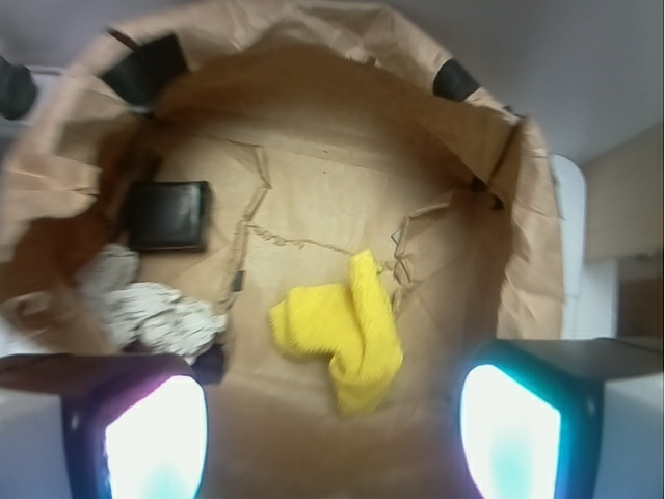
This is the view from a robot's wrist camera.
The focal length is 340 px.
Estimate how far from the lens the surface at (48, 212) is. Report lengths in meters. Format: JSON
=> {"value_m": 0.133}
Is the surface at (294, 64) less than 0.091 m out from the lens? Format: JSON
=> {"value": false}
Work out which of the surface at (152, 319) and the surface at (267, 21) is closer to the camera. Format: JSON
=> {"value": "surface at (267, 21)"}
